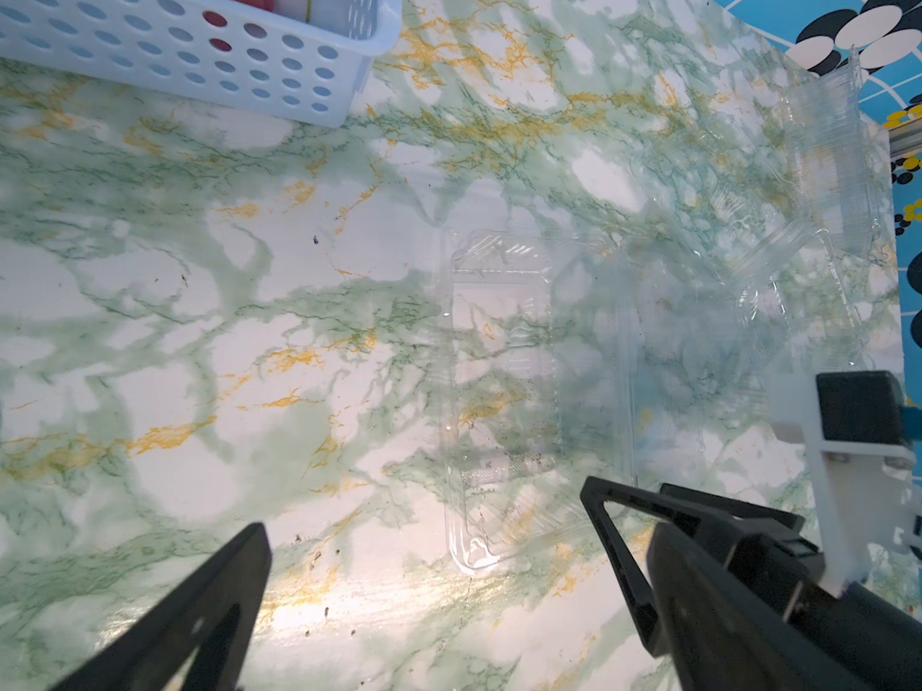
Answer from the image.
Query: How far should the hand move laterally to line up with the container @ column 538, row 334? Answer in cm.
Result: Right by 6.6 centimeters.
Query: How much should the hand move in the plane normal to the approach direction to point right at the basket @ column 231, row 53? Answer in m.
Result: Left by 0.101 meters, then up by 0.112 meters.
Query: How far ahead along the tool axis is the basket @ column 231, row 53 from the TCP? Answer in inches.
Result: 5.8 inches.
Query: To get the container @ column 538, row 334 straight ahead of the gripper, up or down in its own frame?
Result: Down.
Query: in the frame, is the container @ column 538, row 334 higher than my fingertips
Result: Yes.
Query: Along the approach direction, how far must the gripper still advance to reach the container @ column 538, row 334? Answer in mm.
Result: 197 millimeters.
